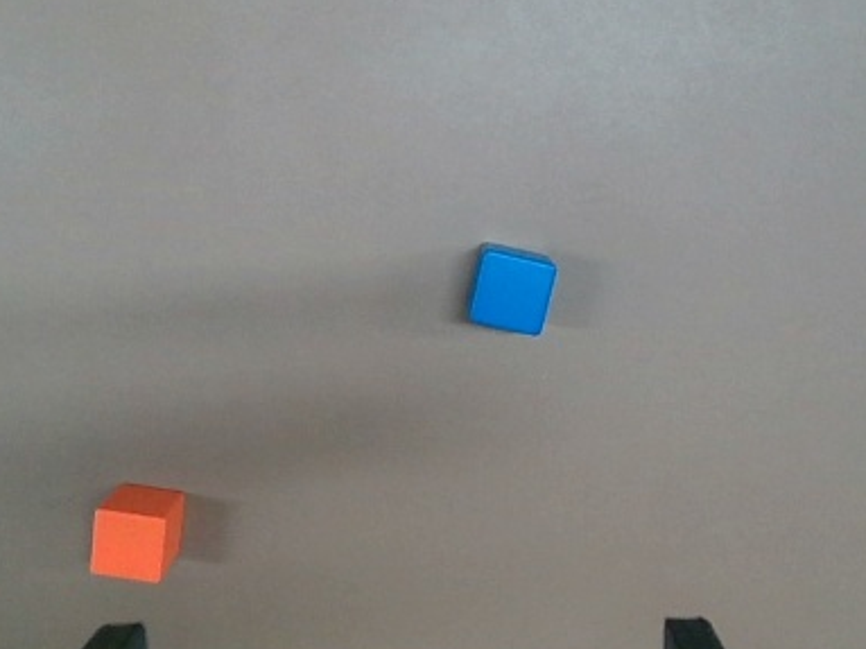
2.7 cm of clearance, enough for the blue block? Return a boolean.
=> false
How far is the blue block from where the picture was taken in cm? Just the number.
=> 57.9
